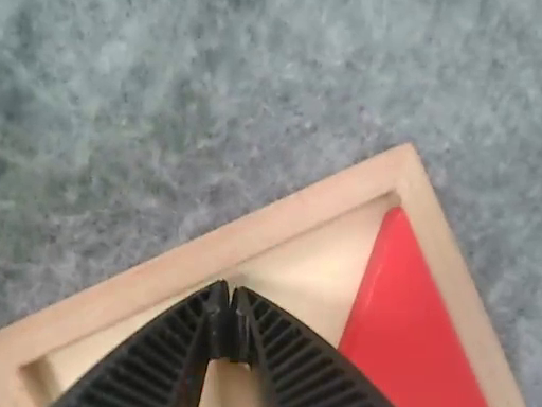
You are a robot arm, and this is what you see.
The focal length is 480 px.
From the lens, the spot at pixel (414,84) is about 5 inches away.
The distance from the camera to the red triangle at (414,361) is 5 inches.
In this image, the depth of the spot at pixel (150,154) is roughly 5 inches.
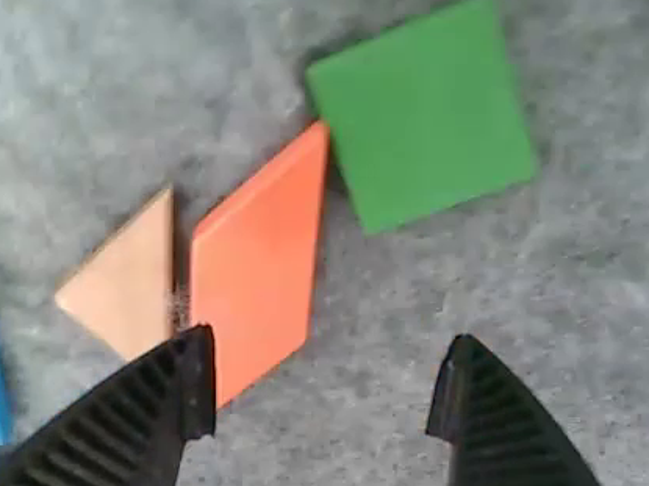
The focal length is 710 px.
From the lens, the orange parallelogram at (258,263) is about 6 inches away.
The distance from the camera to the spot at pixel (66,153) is 6 inches.
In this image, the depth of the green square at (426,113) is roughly 5 inches.
